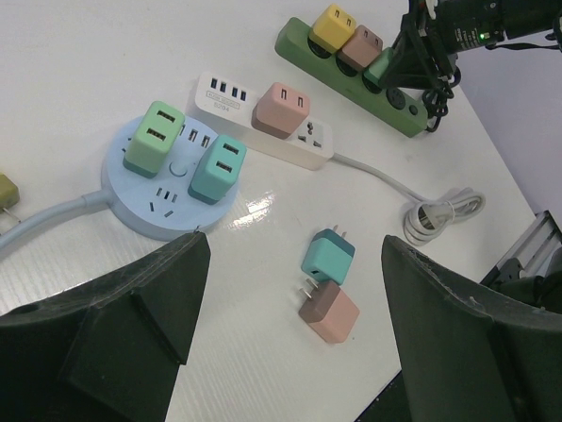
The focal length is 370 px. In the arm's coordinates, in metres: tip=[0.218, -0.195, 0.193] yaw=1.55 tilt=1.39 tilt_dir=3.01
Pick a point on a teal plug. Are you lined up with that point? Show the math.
Teal plug: at (217, 174)
Going straight down, the gripper lands at: (172, 307)
Gap right in the picture ≈ -0.002 m
Gap up in the picture ≈ 0.084 m
Picture right, in the arm's axes = (cos(yaw), sin(yaw)) = (cos(1.55), sin(1.55)) = (0.021, 1.000)
Picture up, in the arm's axes = (-sin(yaw), cos(yaw)) = (-1.000, 0.021)
Move = gap right × picture right + gap up × picture up = -0.002 × (0.021, 1.000) + 0.084 × (-1.000, 0.021) = (-0.084, 0.000) m
Target = tip + move = (0.218, -0.195) + (-0.084, 0.000) = (0.134, -0.195) m
Length of the move = √((-0.084)² + 0.000²) = 0.084 m
Lined up (within 0.02 m)? 0.084 ≥ 0.02, so no
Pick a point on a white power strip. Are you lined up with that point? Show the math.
White power strip: at (224, 105)
Going straight down, the gripper lands at: (172, 307)
Gap right in the picture ≈ 0.008 m
Gap up in the picture ≈ 0.184 m
Picture right, in the arm's axes = (cos(yaw), sin(yaw)) = (cos(1.55), sin(1.55)) = (0.021, 1.000)
Picture up, in the arm's axes = (-sin(yaw), cos(yaw)) = (-1.000, 0.021)
Move = gap right × picture right + gap up × picture up = 0.008 × (0.021, 1.000) + 0.184 × (-1.000, 0.021) = (-0.184, 0.012) m
Target = tip + move = (0.218, -0.195) + (-0.184, 0.012) = (0.034, -0.183) m
Length of the move = √((-0.184)² + 0.012²) = 0.184 m
Lined up (within 0.02 m)? 0.184 ≥ 0.02, so no
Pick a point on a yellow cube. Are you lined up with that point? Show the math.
Yellow cube: at (334, 27)
Going straight down, the gripper lands at: (172, 307)
Gap right in the picture ≈ 0.114 m
Gap up in the picture ≈ 0.329 m
Picture right, in the arm's axes = (cos(yaw), sin(yaw)) = (cos(1.55), sin(1.55)) = (0.021, 1.000)
Picture up, in the arm's axes = (-sin(yaw), cos(yaw)) = (-1.000, 0.021)
Move = gap right × picture right + gap up × picture up = 0.114 × (0.021, 1.000) + 0.329 × (-1.000, 0.021) = (-0.327, 0.121) m
Target = tip + move = (0.218, -0.195) + (-0.327, 0.121) = (-0.109, -0.074) m
Length of the move = √((-0.327)² + 0.121²) = 0.349 m
Lined up (within 0.02 m)? 0.349 ≥ 0.02, so no
